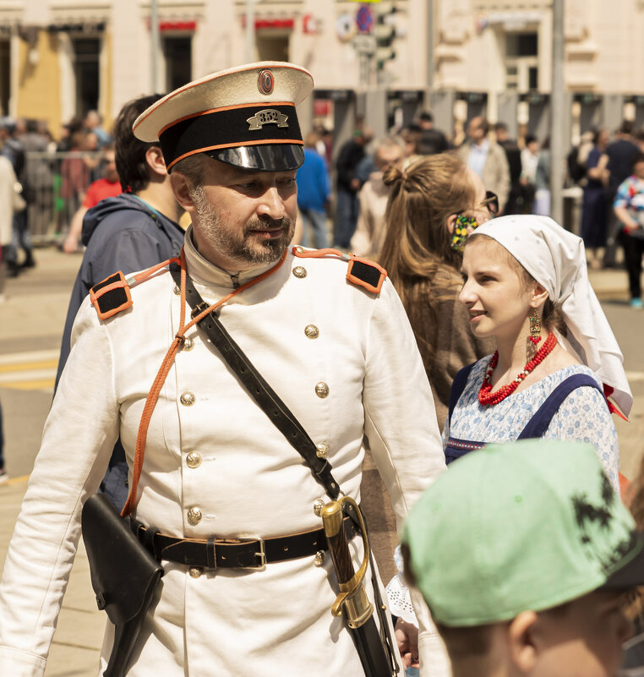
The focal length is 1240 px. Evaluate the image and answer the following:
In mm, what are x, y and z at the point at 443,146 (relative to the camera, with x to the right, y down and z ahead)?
(1518, -2401, 15578)

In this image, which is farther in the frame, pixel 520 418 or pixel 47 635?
pixel 520 418

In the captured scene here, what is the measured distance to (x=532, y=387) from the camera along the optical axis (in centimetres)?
315

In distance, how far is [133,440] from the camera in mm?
2580

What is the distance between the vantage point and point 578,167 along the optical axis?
20.6 meters

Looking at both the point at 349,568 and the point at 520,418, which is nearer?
the point at 349,568

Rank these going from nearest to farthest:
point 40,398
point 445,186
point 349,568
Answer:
point 349,568, point 445,186, point 40,398

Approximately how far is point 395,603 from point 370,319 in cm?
95

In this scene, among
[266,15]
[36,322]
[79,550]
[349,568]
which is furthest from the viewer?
[266,15]

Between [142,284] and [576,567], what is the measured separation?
1544 millimetres

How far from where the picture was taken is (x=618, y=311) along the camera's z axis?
13.8 metres

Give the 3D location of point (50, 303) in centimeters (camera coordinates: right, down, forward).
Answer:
(-325, -42, 1488)

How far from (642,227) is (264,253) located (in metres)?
12.0

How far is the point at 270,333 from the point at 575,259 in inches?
43.9

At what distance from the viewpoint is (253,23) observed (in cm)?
3762

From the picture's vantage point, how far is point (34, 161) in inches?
785

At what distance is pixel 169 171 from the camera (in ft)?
8.97

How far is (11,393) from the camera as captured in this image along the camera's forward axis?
32.9 feet

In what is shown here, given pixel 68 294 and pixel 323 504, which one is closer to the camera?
pixel 323 504

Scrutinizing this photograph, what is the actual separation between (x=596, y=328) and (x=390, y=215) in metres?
1.02

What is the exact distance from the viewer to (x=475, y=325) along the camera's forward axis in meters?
3.30

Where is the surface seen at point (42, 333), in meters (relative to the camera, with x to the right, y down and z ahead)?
(-2.94, -0.05, 13.09)

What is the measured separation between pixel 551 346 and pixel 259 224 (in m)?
1.05
